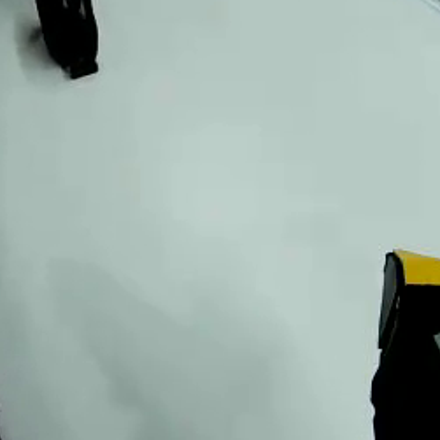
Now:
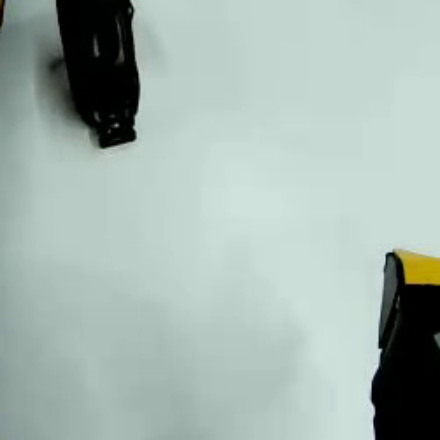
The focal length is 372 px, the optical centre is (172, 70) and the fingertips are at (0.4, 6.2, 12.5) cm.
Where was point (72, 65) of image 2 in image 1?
[46, 22]
